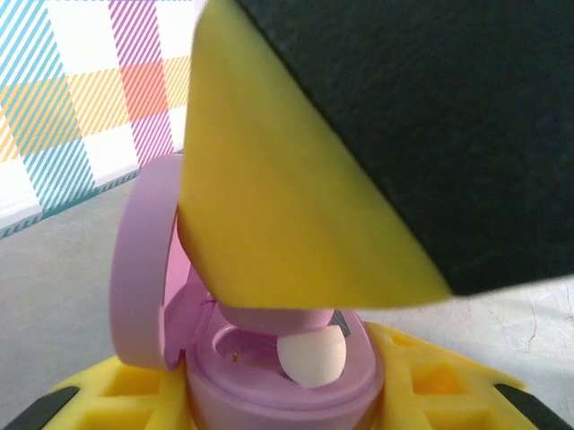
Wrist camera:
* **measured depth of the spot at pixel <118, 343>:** 53 mm
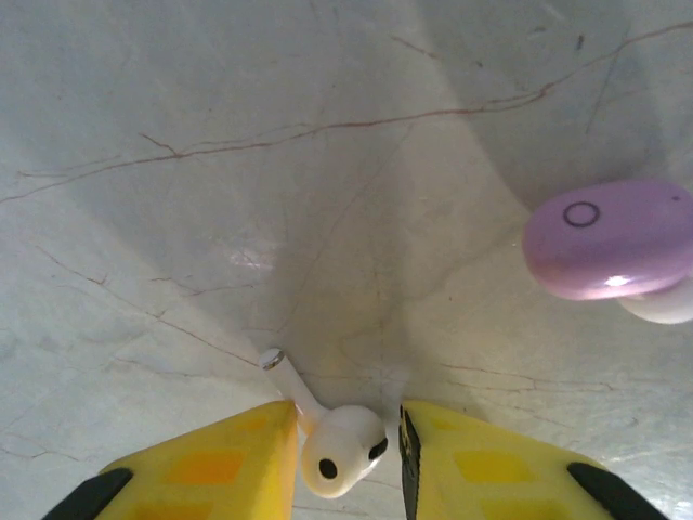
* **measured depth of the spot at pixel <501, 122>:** 62 mm
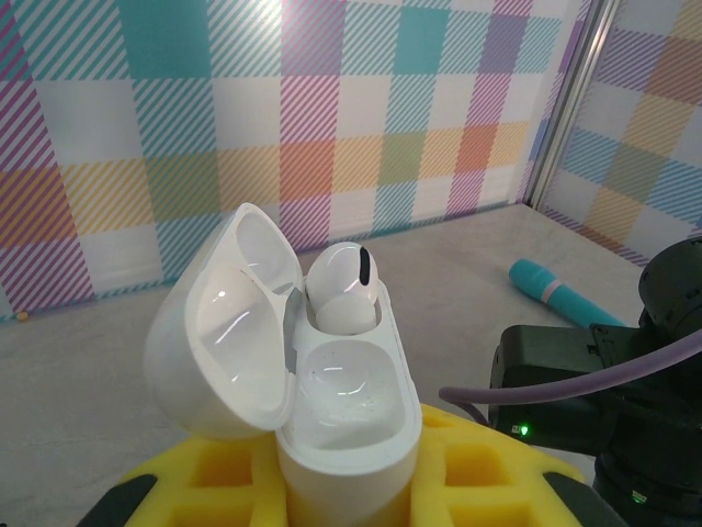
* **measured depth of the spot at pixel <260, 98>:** 544 mm
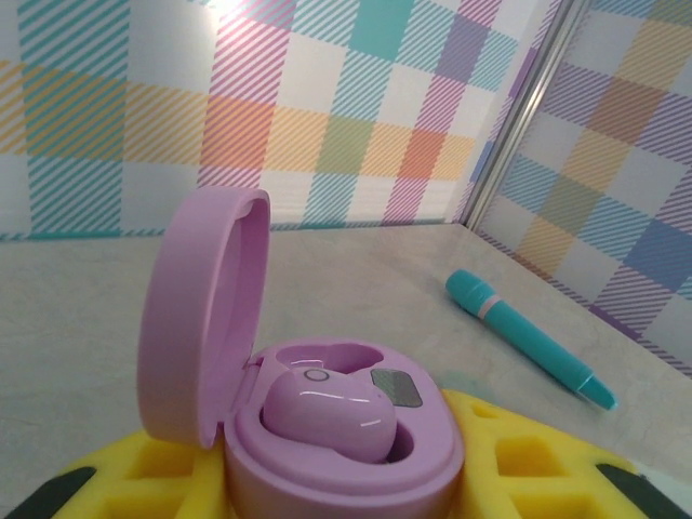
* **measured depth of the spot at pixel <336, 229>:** 678 mm
